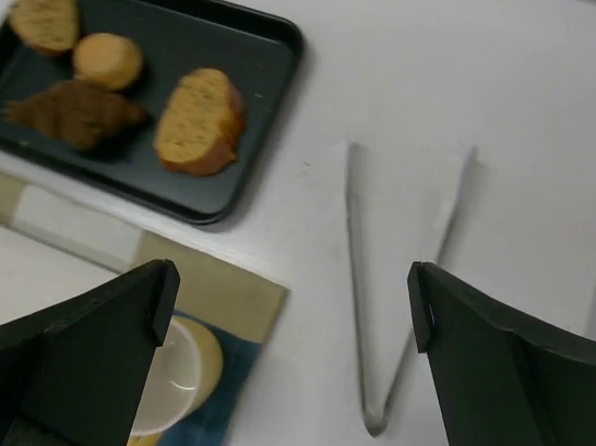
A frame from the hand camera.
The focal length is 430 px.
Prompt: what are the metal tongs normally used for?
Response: picking up food

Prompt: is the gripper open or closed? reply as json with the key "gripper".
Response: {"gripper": "open"}

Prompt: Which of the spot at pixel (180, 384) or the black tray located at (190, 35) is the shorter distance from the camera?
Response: The spot at pixel (180, 384).

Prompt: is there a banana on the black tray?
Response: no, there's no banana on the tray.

